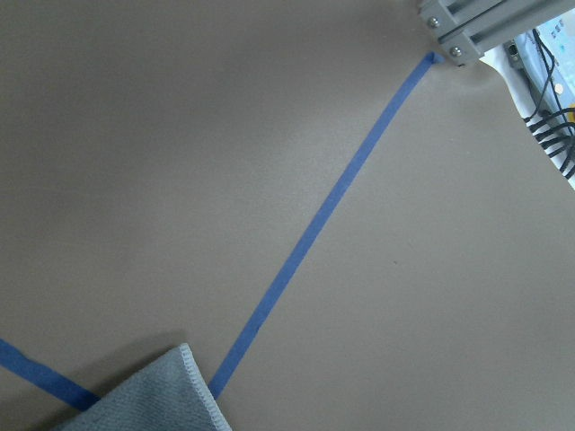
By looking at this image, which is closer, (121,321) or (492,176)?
(121,321)

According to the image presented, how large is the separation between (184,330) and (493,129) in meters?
0.331

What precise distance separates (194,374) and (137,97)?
0.538 feet

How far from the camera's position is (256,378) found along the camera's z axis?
266 millimetres

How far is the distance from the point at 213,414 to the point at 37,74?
0.209 metres

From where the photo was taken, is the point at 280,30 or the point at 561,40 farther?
the point at 561,40

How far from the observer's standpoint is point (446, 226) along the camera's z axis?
0.355 meters

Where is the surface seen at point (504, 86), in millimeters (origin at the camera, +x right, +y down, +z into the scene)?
(212, -128, 406)

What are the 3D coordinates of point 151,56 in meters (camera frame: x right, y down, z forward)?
(-0.082, -0.097, 0.251)

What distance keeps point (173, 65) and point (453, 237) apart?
25.9 centimetres

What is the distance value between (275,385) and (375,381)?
0.271 ft

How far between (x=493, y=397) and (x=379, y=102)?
10.76 inches

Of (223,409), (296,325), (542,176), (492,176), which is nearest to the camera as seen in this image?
(223,409)

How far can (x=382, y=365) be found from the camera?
1.024 feet

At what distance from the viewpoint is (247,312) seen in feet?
0.875

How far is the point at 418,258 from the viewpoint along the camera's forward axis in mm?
337

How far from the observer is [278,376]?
27.3 centimetres

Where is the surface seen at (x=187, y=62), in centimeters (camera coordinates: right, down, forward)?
(-6.3, -9.7, 26.1)

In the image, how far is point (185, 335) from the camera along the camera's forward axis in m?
0.248

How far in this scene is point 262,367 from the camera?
268 millimetres

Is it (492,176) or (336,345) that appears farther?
(492,176)

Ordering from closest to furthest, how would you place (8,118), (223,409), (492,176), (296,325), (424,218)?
(8,118)
(223,409)
(296,325)
(424,218)
(492,176)

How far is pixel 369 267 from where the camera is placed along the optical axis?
0.314m
